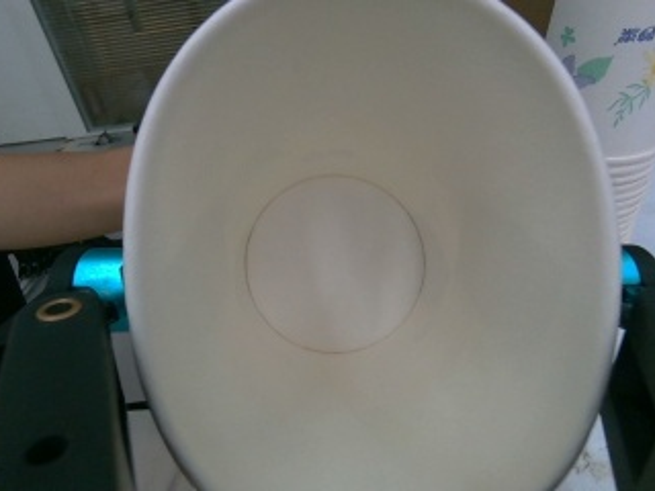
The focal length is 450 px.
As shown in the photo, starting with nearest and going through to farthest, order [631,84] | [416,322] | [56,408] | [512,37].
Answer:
[56,408], [512,37], [416,322], [631,84]

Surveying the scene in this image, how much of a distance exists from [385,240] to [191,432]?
0.214ft

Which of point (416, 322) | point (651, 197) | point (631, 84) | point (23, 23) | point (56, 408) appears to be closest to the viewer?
point (56, 408)

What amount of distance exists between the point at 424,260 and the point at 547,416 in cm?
4.5

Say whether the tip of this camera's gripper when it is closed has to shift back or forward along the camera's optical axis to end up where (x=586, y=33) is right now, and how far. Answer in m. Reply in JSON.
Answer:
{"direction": "forward", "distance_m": 0.099}

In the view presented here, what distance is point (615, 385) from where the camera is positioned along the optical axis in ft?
0.22

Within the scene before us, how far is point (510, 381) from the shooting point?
77 millimetres

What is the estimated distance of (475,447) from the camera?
75 mm

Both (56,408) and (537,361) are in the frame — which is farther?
(537,361)

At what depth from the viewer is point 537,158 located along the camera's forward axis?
78 mm

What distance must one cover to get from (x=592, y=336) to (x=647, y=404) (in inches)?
0.41

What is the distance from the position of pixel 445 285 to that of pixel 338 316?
0.03 m

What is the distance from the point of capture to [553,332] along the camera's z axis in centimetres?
7.2

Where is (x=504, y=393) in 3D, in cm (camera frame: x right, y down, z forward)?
(3.0, 2.5, 7.7)

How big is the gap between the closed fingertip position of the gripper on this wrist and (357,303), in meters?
0.009

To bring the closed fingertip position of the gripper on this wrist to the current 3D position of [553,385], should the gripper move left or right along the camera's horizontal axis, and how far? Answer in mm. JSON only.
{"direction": "right", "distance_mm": 31}

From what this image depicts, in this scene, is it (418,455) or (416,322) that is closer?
(418,455)

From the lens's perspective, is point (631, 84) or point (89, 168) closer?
point (631, 84)

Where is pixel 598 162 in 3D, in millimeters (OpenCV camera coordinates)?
(43, -13, 72)

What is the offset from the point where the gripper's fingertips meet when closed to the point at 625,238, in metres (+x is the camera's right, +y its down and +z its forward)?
(0.173, -0.011, 0.158)

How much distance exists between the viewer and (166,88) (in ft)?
0.21

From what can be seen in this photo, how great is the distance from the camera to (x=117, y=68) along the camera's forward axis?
2.21 m

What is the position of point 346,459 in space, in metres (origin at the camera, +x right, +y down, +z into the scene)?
(0.003, 0.037, 0.078)

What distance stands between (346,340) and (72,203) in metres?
0.30

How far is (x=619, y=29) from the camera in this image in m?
0.20

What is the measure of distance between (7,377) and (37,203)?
342 mm

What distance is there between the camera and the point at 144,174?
2.48 inches
